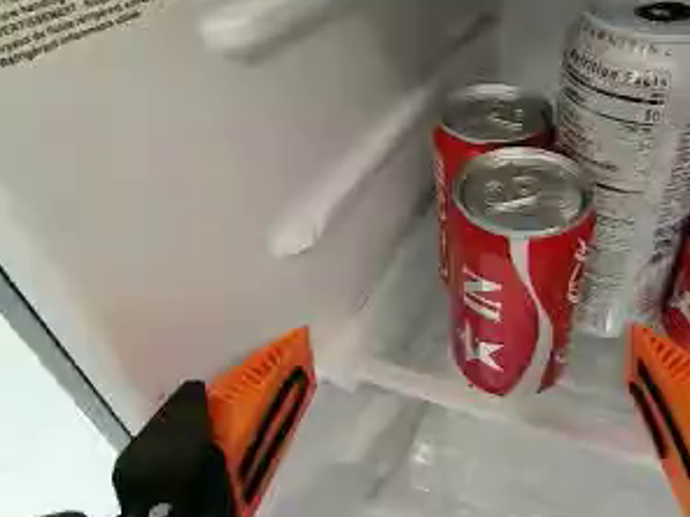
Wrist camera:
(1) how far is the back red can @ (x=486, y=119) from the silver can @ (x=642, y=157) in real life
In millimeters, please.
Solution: 72
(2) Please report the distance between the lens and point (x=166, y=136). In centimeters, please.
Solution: 17.4
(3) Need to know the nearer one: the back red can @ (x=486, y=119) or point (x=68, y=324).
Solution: point (x=68, y=324)
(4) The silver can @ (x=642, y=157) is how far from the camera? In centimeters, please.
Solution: 19.3
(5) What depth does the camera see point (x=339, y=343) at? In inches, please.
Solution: 11.3
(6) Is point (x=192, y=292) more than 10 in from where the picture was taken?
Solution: no
